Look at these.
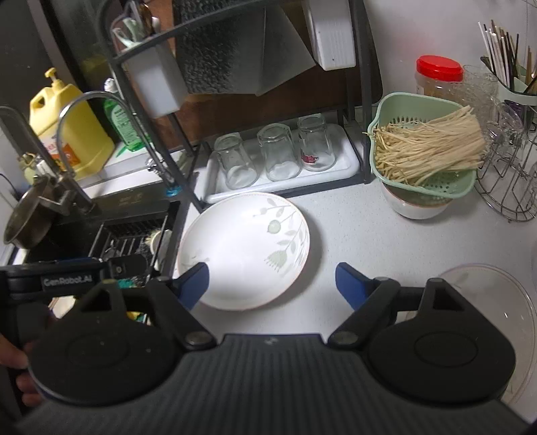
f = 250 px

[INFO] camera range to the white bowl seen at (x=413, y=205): 0.262 m
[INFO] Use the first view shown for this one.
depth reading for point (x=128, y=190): 0.544 m
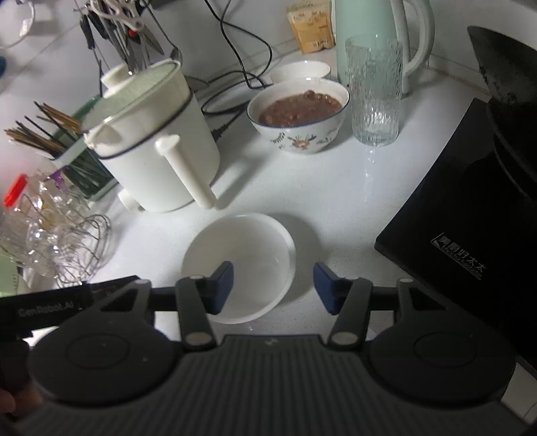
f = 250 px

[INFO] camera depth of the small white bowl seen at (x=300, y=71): 0.449 m
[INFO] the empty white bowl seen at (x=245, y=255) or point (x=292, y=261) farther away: the empty white bowl seen at (x=245, y=255)
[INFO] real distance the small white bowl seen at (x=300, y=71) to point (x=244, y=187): 0.280 m
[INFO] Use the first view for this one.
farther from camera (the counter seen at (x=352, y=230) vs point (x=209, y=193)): point (x=209, y=193)
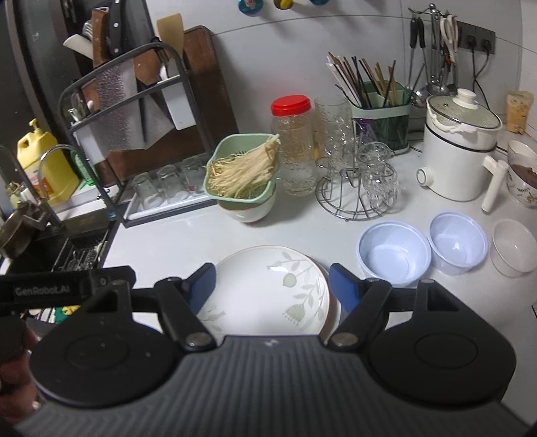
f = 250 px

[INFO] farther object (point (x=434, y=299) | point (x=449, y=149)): point (x=449, y=149)
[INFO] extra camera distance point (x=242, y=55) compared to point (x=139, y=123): 0.080 m
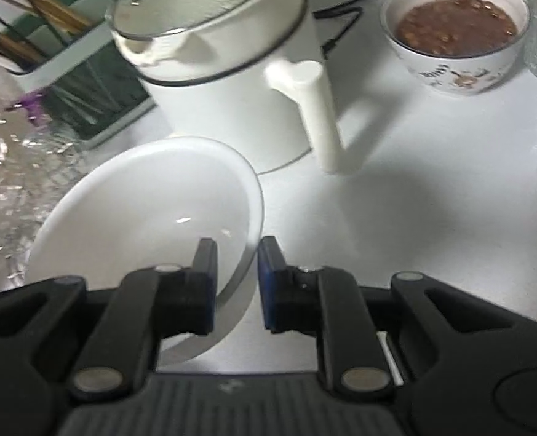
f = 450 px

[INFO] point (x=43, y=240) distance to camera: 0.179 m
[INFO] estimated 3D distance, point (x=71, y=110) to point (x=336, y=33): 0.345 m
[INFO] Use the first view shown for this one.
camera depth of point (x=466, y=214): 0.298 m
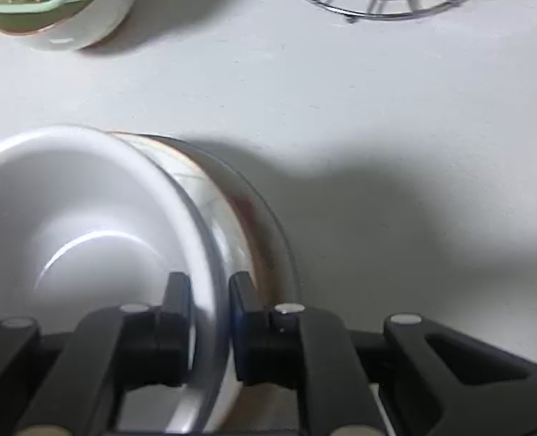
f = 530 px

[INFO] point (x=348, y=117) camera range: 0.300 m
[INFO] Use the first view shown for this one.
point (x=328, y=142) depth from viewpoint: 0.398 m
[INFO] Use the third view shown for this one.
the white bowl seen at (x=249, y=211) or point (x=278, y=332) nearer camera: point (x=278, y=332)
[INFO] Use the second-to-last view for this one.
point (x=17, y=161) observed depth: 0.406 m
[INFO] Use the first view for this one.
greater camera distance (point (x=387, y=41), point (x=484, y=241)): point (x=387, y=41)
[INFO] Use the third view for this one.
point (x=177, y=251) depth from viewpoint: 0.472 m
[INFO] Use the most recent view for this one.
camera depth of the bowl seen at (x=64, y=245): 0.176 m
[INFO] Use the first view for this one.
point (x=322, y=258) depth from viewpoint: 0.320 m
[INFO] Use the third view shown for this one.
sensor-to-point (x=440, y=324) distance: 0.054 m
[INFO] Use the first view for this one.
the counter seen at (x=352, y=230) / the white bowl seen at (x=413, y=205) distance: 0.098 m
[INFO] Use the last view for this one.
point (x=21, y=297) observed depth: 0.173 m
